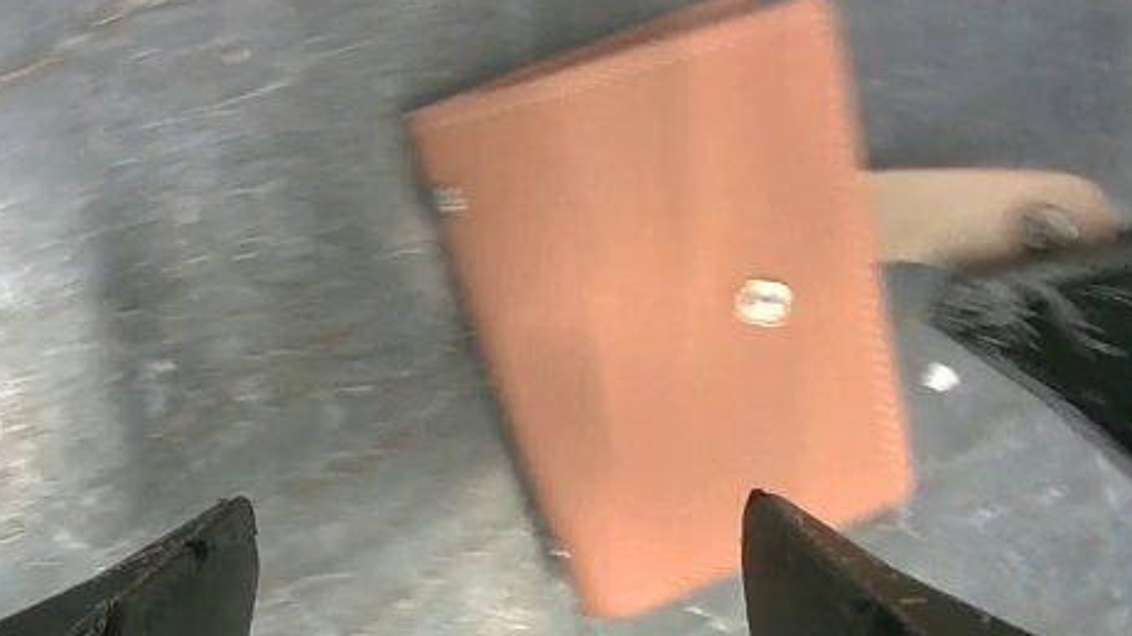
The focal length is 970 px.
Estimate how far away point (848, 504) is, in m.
0.201
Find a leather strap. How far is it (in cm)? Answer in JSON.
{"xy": [956, 217], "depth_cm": 18.9}
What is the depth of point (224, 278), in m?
0.174
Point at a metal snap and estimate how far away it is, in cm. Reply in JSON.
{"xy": [759, 300], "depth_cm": 18.3}
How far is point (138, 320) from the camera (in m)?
0.171
